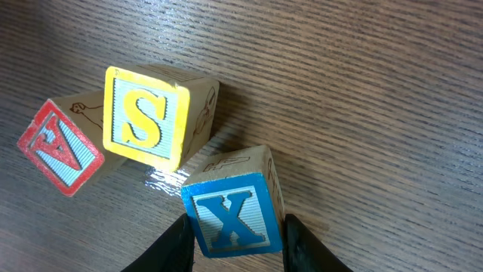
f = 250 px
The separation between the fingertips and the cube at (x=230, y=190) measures 0.02 m.
